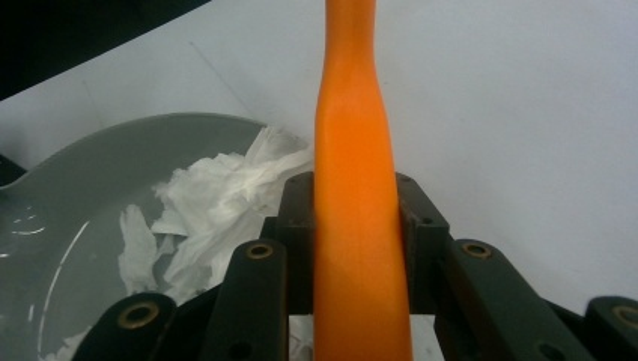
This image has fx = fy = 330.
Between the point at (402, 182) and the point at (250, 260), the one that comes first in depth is the point at (250, 260).
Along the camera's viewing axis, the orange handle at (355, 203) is 9 centimeters out.
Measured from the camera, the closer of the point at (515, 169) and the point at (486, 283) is the point at (486, 283).
